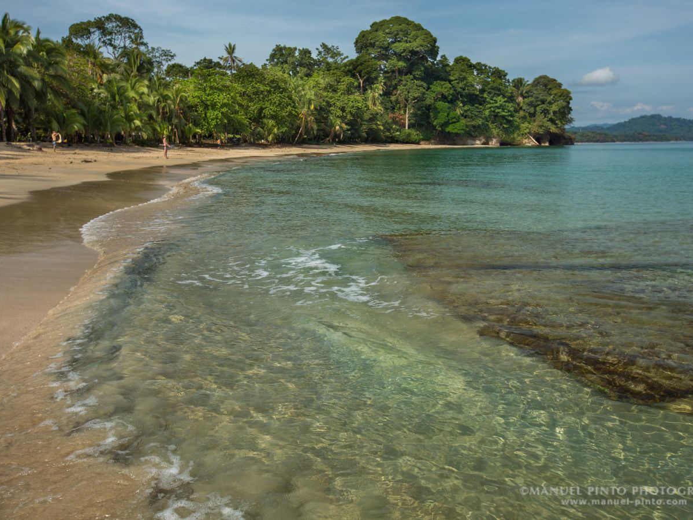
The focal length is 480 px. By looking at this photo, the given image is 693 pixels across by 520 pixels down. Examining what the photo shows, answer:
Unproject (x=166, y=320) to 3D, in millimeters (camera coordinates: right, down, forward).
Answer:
(-2020, 676, 5395)

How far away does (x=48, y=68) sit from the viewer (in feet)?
112

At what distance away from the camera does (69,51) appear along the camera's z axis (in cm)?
4608

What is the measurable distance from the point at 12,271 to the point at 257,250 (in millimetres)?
3781

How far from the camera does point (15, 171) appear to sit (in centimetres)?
2199

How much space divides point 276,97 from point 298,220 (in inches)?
1866

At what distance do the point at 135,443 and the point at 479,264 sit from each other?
20.6 feet

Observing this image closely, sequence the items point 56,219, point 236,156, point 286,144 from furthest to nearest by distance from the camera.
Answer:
point 286,144 → point 236,156 → point 56,219

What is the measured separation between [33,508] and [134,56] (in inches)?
2441

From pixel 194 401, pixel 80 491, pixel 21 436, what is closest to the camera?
pixel 80 491

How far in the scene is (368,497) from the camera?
8.86 feet

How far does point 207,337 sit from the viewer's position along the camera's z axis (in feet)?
16.2

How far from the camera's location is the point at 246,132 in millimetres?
57290

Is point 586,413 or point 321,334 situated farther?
point 321,334

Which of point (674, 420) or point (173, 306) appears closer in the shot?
point (674, 420)

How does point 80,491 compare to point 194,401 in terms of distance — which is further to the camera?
point 194,401

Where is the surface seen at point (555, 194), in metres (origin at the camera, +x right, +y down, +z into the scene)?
(8.86, -2.77, 20.15)

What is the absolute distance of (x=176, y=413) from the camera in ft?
11.4

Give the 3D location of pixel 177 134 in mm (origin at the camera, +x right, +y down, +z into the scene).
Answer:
(-17785, -13175, 50744)

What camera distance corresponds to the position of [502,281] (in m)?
7.05

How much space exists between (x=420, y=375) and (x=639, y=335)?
2.61m

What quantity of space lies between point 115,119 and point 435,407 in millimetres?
41665

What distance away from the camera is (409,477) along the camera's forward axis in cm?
289
